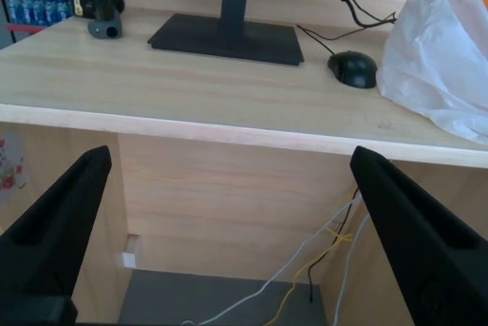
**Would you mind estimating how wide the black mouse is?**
Approximately 2.4 in.

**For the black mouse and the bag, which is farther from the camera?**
The black mouse.

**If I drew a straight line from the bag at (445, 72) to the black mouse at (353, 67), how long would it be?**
Approximately 4.0 in.

